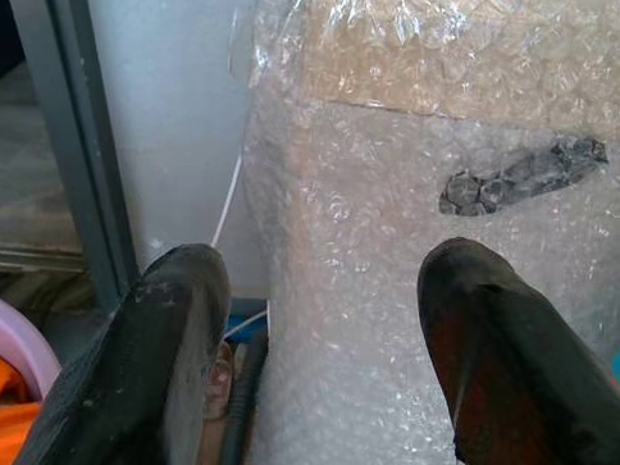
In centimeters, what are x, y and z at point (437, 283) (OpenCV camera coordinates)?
(2.3, 0.9, 9.6)

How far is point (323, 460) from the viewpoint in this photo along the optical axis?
0.308 m

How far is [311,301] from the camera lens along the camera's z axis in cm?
25.1

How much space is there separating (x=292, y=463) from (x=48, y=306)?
2.742 ft

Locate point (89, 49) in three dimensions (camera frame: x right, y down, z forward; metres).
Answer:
(-0.318, -0.264, 0.736)

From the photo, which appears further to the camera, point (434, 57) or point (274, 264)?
point (274, 264)

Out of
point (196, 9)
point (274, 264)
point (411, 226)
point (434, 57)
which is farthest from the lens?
point (196, 9)

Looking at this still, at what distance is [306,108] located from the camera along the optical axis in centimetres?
20.0

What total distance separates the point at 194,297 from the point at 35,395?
0.338 metres

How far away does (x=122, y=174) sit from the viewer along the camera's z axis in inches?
34.79

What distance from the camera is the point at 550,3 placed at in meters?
0.169

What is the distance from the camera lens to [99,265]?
92.8 cm

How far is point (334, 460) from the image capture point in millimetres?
303

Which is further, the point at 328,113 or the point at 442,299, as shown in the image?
the point at 328,113

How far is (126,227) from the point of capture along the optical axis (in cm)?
93.1

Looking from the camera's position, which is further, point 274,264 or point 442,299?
point 274,264

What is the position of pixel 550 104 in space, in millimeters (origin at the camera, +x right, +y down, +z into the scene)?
(83, -44, 182)

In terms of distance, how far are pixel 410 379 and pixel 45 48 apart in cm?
69.0

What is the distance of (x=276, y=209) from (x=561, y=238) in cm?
12.1

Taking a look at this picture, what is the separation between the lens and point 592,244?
0.207 metres

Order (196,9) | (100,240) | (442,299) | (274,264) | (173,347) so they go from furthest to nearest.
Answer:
(100,240), (196,9), (274,264), (442,299), (173,347)

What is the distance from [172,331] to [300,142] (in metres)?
0.152

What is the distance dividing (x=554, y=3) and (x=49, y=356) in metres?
0.337
